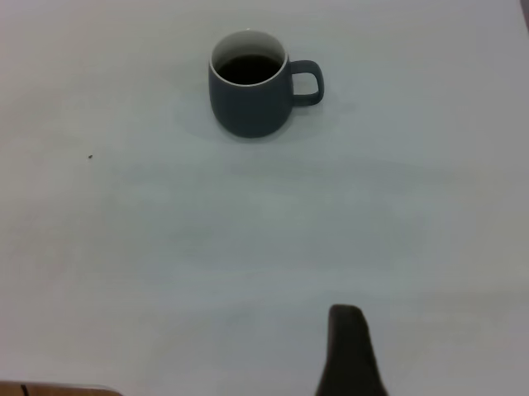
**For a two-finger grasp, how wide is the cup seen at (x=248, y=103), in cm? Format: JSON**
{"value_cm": 10.1}

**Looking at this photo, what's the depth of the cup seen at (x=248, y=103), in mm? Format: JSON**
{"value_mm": 522}

